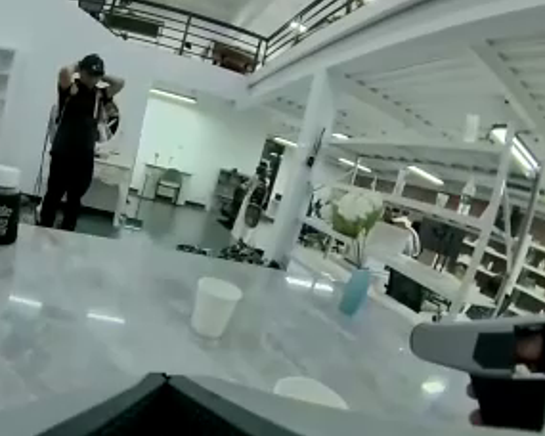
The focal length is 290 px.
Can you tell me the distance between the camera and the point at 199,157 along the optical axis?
18.074ft

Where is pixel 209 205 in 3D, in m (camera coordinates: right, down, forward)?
(-1.256, -0.262, 5.790)

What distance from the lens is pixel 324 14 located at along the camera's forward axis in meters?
4.01

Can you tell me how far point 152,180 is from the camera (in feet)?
16.33

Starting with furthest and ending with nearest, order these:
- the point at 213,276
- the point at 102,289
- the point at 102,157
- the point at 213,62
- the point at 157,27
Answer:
the point at 213,62 > the point at 157,27 > the point at 102,157 > the point at 213,276 > the point at 102,289

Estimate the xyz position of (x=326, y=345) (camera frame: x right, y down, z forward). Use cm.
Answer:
(11.1, 23.7, 54.2)

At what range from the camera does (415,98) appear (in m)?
3.87

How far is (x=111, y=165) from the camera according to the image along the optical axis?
290.1cm

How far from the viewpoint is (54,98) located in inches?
103.34

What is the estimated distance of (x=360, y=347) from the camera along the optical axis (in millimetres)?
587

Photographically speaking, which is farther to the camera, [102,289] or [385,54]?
[385,54]

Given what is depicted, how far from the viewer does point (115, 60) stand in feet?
9.81

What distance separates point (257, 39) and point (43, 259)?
19.663ft

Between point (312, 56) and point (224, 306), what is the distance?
12.305 ft

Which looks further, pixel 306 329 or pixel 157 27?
pixel 157 27

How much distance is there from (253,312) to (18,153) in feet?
11.83

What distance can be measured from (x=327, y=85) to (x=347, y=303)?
3.13 metres

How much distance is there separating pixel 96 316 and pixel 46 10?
4084 millimetres

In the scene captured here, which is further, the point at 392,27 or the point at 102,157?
the point at 102,157

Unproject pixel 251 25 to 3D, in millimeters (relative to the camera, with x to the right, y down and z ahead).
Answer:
(-202, -3928, 5460)

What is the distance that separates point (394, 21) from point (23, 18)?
393.7cm

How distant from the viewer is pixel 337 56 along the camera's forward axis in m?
3.01

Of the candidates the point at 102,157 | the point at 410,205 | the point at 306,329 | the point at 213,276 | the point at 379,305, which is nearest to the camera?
the point at 306,329
